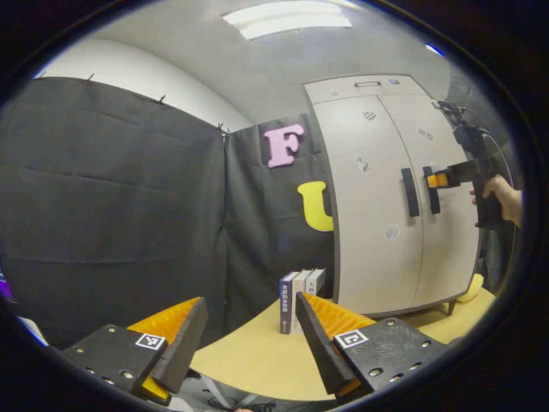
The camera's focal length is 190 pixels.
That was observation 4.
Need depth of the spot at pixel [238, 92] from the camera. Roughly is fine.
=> about 224 cm
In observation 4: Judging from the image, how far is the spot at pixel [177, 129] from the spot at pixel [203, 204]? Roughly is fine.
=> about 61 cm
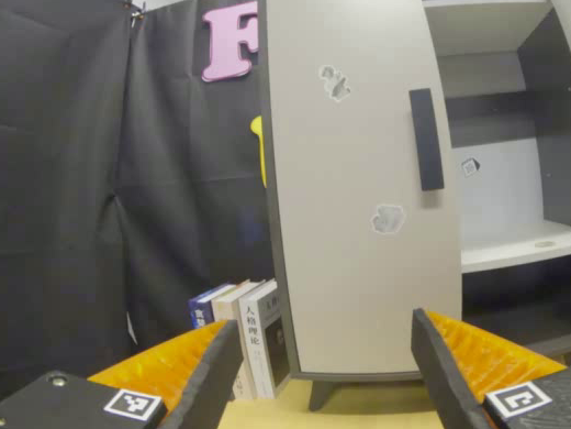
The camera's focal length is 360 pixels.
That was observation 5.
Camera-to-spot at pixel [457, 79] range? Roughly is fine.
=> about 67 cm
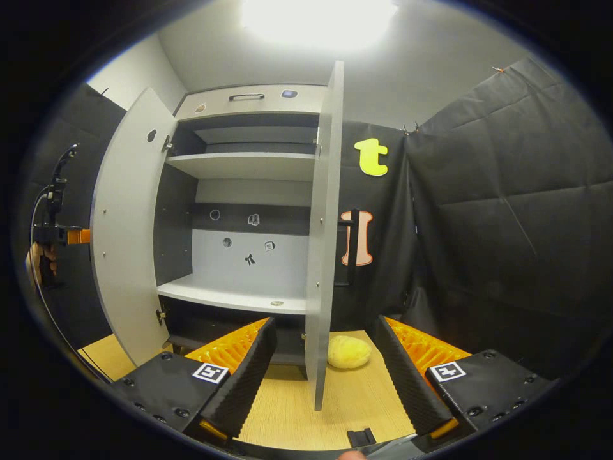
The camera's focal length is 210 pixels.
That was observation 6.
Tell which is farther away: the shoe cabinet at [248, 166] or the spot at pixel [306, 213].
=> the spot at pixel [306, 213]
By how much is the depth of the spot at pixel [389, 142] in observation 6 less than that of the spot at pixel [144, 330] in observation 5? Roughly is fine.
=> 91 cm
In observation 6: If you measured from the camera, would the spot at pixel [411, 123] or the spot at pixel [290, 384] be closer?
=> the spot at pixel [290, 384]
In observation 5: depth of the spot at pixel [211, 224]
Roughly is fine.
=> about 122 cm
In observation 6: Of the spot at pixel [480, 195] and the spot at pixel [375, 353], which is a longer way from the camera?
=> the spot at pixel [375, 353]
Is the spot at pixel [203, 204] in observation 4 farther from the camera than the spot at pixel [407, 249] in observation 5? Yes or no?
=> yes
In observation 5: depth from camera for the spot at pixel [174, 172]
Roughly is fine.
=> about 121 cm
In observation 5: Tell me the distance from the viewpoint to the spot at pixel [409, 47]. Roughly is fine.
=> about 44 cm
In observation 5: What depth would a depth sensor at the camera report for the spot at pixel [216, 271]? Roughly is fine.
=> about 124 cm
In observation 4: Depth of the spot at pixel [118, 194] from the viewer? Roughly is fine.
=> about 60 cm
